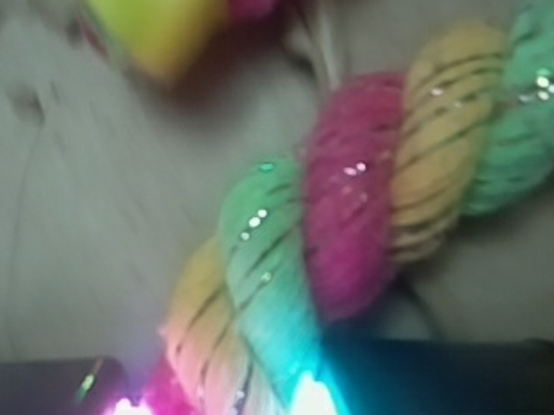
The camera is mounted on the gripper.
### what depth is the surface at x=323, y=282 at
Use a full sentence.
Along the camera's viewing axis, the surface at x=323, y=282 is 66 mm out.

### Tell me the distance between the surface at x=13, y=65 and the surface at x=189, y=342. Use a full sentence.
As the crow flies, the surface at x=13, y=65 to the surface at x=189, y=342 is 41 mm.

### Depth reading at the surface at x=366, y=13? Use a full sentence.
In camera coordinates, the surface at x=366, y=13 has a depth of 77 mm.

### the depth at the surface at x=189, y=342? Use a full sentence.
From the lens, the surface at x=189, y=342 is about 65 mm away.

